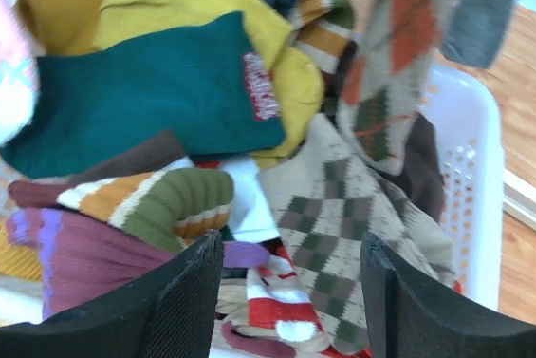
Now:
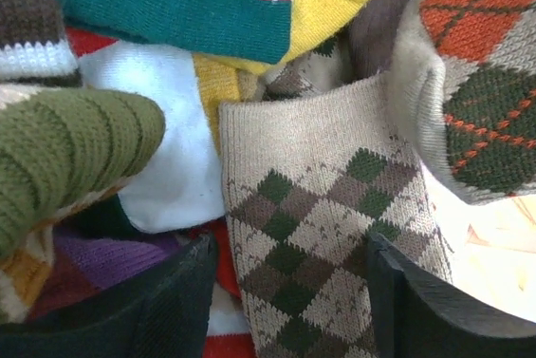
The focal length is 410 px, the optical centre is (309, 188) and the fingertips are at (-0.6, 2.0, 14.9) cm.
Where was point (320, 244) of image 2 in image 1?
[329, 227]
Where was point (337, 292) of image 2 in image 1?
[343, 253]
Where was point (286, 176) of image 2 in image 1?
[304, 196]
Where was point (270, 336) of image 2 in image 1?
[311, 287]
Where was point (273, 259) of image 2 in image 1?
[305, 244]
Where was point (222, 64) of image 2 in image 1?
[266, 157]
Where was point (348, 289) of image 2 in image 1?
[349, 249]
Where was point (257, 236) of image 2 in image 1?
[294, 234]
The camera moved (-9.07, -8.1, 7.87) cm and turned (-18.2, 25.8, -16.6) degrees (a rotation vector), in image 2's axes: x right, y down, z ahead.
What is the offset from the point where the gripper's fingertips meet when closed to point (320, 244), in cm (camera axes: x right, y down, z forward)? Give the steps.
Same point in image 1: (329, 227)
Lens distortion: small
Corrected for the turn = (329, 227) rotated by (18.2, -25.8, 16.6) degrees = (141, 67)
Disparity in x = 141 − 320 = -179 px
Pixels from centre = 141 − 309 = -168 px
Depth = (focal length × move right − pixels from centre × move ahead) / disparity = (410 × (-9.07) − (-168) × 7.87) / (-179) = (-3718.7 − (-1322.16)) / (-179) = -2396.54 / (-179) = 13.4 cm
Right of the camera = (x − centre x) × depth / focal length = (320 − 309) × 13.4 / 410 = 0.4 cm
Down from the camera = (y − centre y) × depth / focal length = (244 − 188) × 13.4 / 410 = 1.8 cm
From the fingertips = (right, down, depth) − fingertips = (0.4, 1.8, 13.4) − (-0.6, 2.0, 14.9) = (1.0, -0.2, -1.5) cm
Between the fingers? maybe
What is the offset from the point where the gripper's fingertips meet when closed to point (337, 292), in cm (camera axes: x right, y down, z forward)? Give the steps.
Same point in image 1: (343, 253)
Lens distortion: small
Corrected for the turn = (343, 253) rotated by (18.2, -25.8, 16.6) degrees = (150, 100)
Disparity in y = 100 − 292 = -192 px
Pixels from centre = 100 − 188 = -88 px
Depth = (focal length × move down − pixels from centre × move ahead) / disparity = (410 × (-8.1) − (-88) × 7.87) / (-192) = (-3321 − (-692.56)) / (-192) = -2628.44 / (-192) = 13.7 cm
Right of the camera = (x − centre x) × depth / focal length = (337 − 309) × 13.7 / 410 = 0.9 cm
Down from the camera = (y − centre y) × depth / focal length = (292 − 188) × 13.7 / 410 = 3.5 cm
From the fingertips = (right, down, depth) − fingertips = (0.9, 3.5, 13.7) − (-0.6, 2.0, 14.9) = (1.5, 1.5, -1.2) cm
Between the fingers? yes
